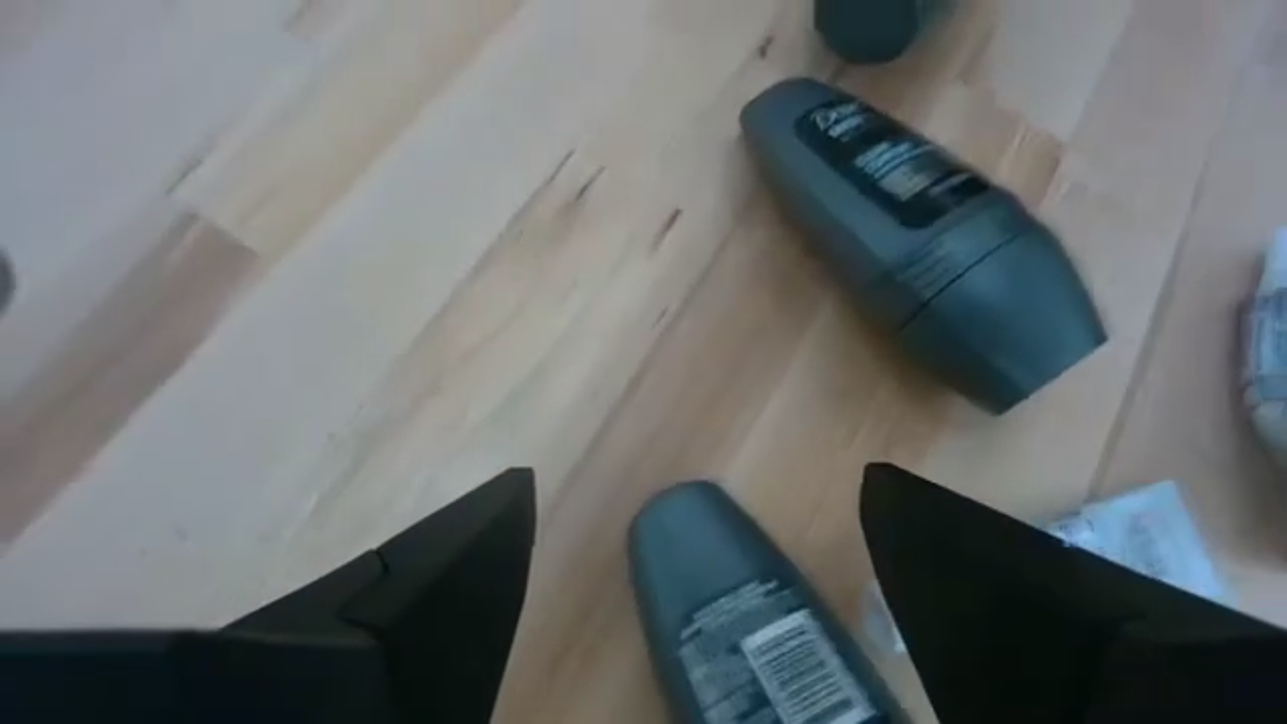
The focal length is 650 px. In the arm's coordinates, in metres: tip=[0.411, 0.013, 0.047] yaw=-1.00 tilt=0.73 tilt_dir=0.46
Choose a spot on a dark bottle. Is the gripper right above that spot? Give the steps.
Dark bottle: pixel (755, 624)
Where the gripper would land: (674, 520)
Error right in the image ~ 0.015 m
Error up in the image ~ -0.023 m
Image right, in the arm's axes = (cos(yaw), sin(yaw)) = (cos(-1.00), sin(-1.00)) = (0.540, -0.841)
Image up, in the arm's axes = (-sin(yaw), cos(yaw)) = (0.841, 0.540)
Move = error right * image right + error up * image up = 0.015 * (0.540, -0.841) + (-0.023) * (0.841, 0.540) = (-0.011, -0.025) m
Goal = tip + move = (0.411, 0.013) + (-0.011, -0.025) = (0.400, -0.012) m
Length of the move = sqrt((-0.011)**2 + (-0.025)**2) = 0.027 m
Lined up (within 0.02 m)? 0.027 >= 0.02, so no
